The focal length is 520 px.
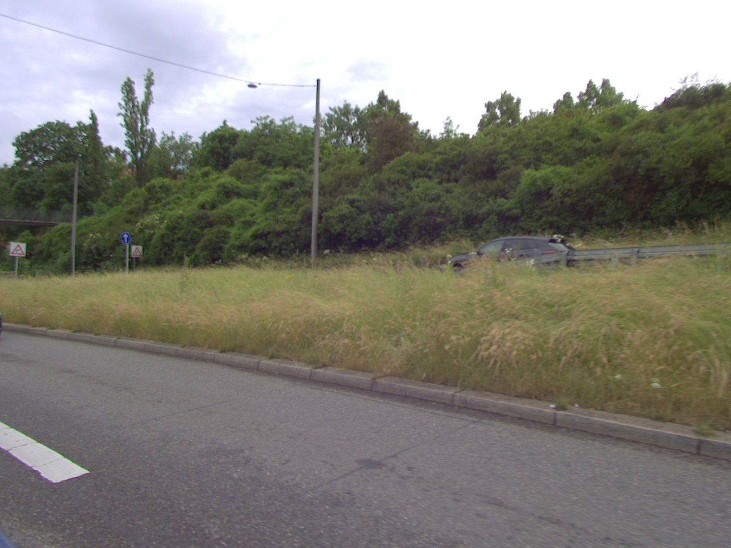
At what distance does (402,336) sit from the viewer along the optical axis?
297 inches

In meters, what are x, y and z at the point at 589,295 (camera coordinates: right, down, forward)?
(3.02, 0.27, 6.91)

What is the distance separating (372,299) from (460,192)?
18547 mm

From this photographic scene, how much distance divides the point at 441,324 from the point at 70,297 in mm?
11003

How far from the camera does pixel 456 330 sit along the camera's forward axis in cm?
705

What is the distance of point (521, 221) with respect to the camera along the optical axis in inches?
969

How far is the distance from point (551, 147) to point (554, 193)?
17.6 ft

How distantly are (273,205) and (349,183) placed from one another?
6.18 metres

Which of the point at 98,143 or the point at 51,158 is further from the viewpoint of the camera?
the point at 51,158

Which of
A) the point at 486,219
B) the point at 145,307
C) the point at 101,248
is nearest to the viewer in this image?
the point at 145,307

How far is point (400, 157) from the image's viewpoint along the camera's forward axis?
106ft

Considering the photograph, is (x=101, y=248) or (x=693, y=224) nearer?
(x=693, y=224)

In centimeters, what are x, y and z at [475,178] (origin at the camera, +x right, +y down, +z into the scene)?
(637, -539, 2963)

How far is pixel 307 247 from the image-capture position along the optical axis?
1343 inches

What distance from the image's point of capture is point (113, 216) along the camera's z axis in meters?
58.0

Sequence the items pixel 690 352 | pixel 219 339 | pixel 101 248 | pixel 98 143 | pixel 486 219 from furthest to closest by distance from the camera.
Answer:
pixel 98 143 → pixel 101 248 → pixel 486 219 → pixel 219 339 → pixel 690 352

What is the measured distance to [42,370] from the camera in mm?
8342

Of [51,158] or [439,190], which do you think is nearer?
[439,190]

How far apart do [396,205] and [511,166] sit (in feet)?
22.4

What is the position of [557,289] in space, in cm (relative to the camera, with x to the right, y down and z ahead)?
(266, 20, 711)

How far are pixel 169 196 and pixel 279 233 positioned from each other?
71.3ft

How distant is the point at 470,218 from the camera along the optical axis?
2606 centimetres

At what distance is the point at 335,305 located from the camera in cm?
858
